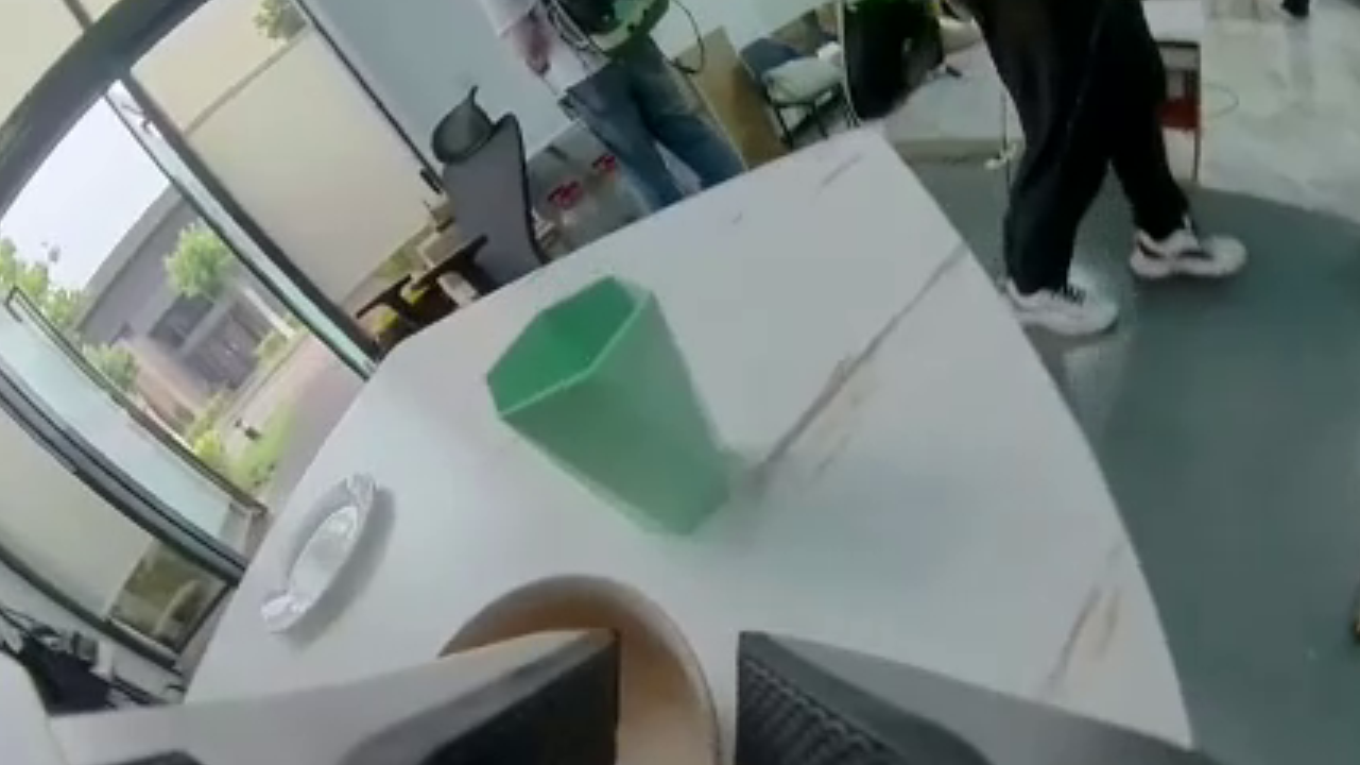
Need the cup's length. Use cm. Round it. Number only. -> 11
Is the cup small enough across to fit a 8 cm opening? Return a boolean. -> true
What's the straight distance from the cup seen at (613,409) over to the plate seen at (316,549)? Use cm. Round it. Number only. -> 39
